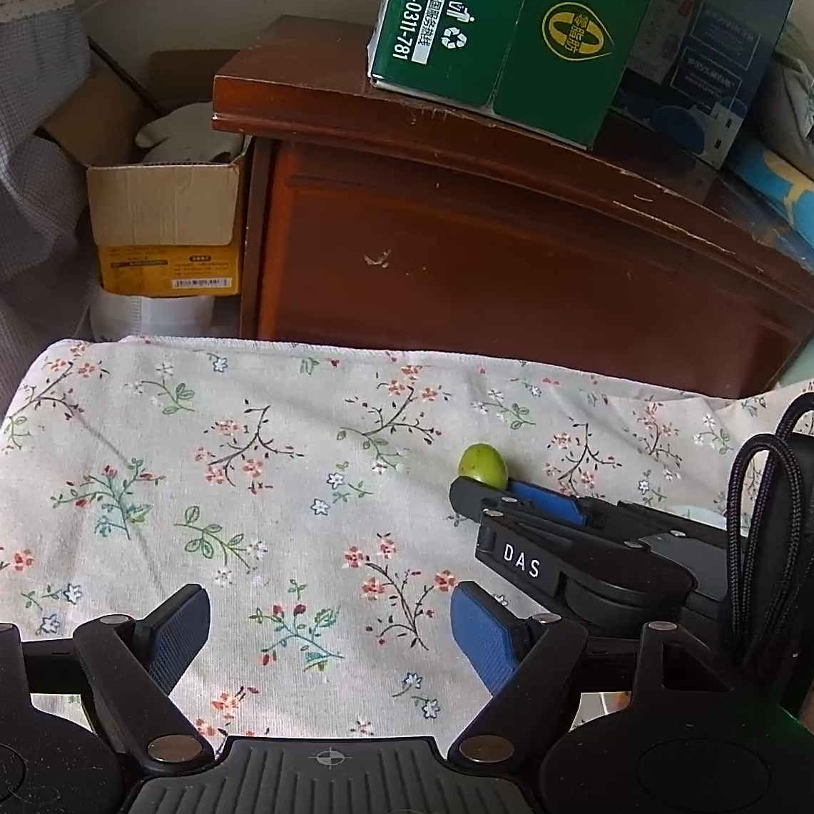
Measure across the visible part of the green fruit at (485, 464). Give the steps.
True size ≈ 2.6 cm
Endpoints: (461, 455), (507, 472)
Size in pixels = √((507 − 461)² + (472 − 455)²) = 49 px
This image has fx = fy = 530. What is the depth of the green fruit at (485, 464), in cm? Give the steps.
Depth = focal length × true size / size in pixels = 530 × 2.6 / 49 = 28.1 cm
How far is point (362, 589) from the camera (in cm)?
24.4
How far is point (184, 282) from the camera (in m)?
0.447
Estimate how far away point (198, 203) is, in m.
0.370
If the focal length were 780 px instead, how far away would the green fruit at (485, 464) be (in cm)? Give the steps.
Depth = focal length × true size / size in pixels = 780 × 2.6 / 49 = 41.4 cm
